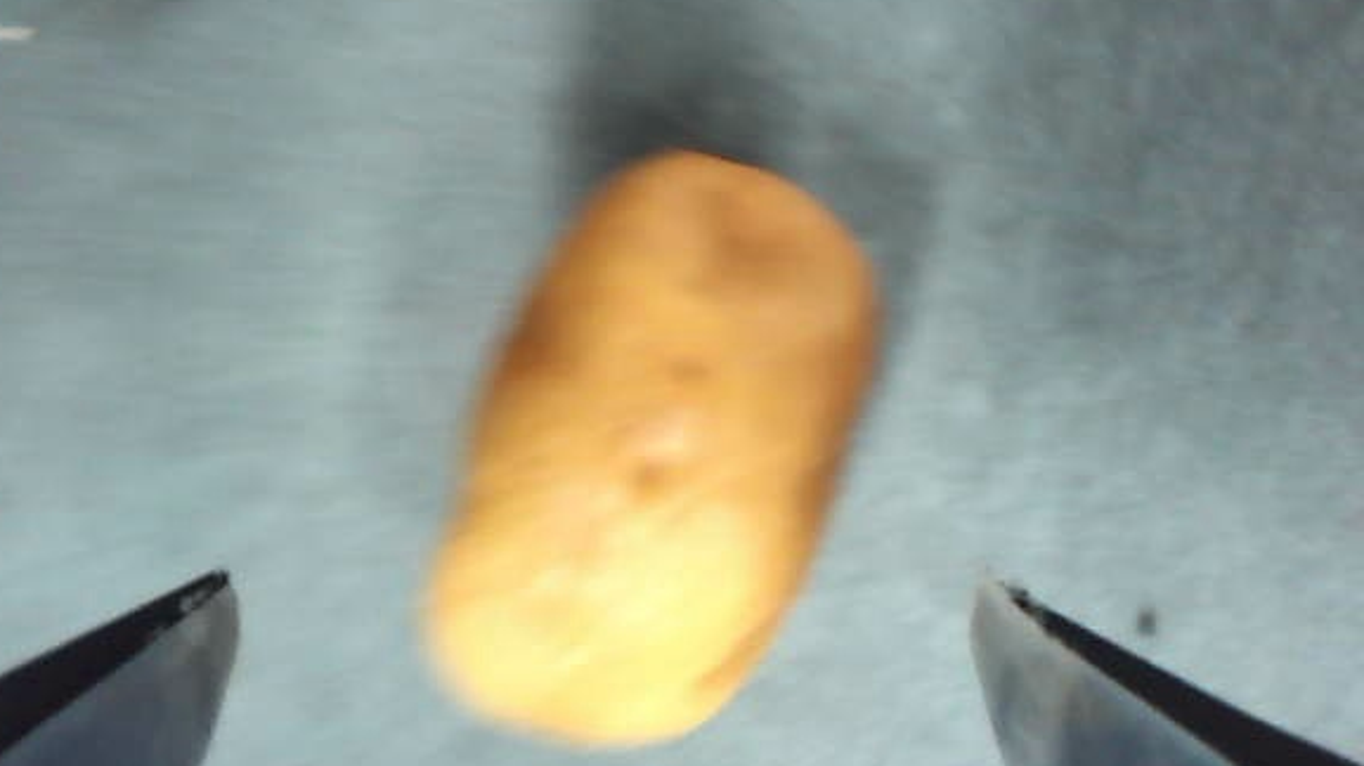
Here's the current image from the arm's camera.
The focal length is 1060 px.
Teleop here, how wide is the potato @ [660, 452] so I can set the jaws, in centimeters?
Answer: 5.7 centimeters
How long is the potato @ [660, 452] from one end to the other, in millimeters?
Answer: 90 millimeters
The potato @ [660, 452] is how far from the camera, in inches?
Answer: 5.8 inches
